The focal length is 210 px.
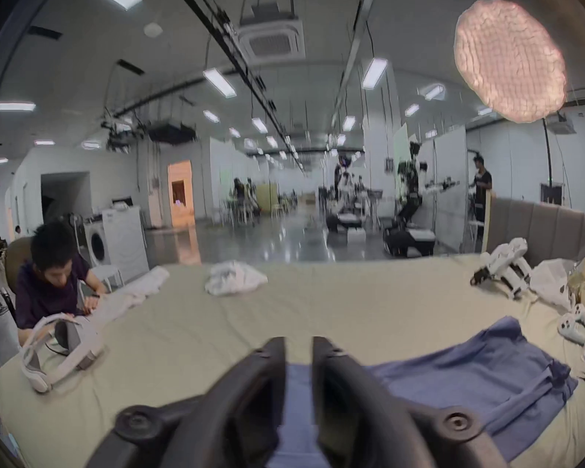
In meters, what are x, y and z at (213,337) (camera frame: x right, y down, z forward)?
(-0.198, 0.253, 0.454)

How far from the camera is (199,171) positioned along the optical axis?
647.1cm

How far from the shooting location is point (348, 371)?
0.066 m

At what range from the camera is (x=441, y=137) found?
2.550 meters

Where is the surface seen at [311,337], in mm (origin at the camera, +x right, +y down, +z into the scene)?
(43, 243, 452)

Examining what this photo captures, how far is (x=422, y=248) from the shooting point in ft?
7.718

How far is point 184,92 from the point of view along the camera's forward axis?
202.64 inches

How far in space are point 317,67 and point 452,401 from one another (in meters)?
7.150

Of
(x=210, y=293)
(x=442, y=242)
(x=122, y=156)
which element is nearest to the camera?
(x=210, y=293)

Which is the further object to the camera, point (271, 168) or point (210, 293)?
point (271, 168)

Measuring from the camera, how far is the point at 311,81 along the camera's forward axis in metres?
5.562

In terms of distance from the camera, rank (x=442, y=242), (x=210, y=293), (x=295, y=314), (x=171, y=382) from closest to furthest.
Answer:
(x=171, y=382) → (x=295, y=314) → (x=210, y=293) → (x=442, y=242)

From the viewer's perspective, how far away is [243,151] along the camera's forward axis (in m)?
7.458

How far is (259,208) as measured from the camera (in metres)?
6.924

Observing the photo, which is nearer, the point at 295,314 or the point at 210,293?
the point at 295,314

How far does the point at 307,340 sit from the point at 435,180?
11.841 feet

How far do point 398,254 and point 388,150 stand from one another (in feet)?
13.409

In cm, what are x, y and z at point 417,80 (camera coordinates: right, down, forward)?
(394.3, -502.6, 476.1)

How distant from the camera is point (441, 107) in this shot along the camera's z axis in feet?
17.910

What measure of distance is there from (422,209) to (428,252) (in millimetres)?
1548

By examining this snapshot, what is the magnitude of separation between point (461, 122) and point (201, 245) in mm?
9722

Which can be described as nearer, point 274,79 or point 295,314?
point 295,314

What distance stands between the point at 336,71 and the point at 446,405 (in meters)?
7.166
